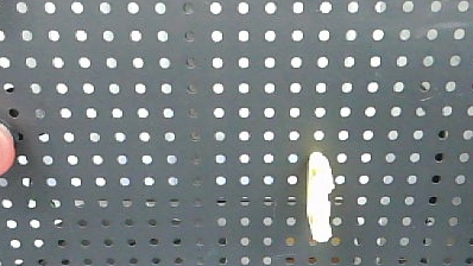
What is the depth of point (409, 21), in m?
0.342
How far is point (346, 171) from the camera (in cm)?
38.3
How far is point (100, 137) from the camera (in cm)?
36.9
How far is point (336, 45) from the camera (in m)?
0.347
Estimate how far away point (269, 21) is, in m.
0.341
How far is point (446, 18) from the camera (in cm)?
34.2
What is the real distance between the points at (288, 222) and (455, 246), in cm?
12.0
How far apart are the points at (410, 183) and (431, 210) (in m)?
0.027
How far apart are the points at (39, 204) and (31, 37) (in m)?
0.110
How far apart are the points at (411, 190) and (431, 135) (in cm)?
3.9
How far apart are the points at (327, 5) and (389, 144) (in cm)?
9.6
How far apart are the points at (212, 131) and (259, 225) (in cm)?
7.6
